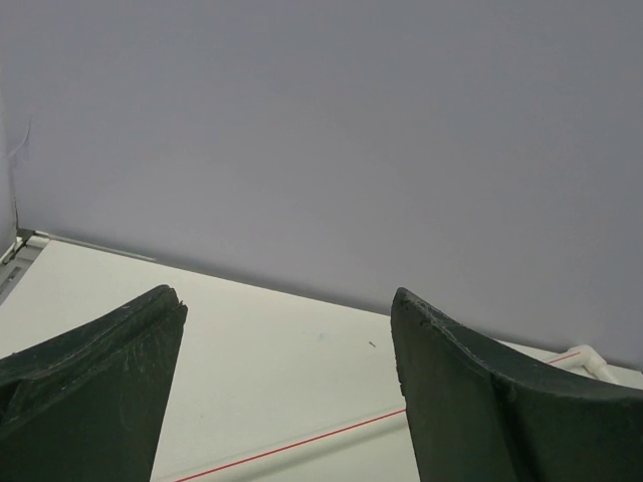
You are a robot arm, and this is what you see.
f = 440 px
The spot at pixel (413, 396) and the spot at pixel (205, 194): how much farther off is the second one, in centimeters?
about 50.7 centimetres
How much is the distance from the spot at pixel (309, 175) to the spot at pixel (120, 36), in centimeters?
about 28.4 centimetres
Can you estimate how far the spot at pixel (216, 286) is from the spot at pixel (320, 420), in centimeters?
about 26.6 centimetres
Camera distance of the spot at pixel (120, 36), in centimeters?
about 49.1 centimetres
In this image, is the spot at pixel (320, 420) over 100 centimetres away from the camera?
no
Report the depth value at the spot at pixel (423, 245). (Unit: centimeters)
about 68.1 centimetres
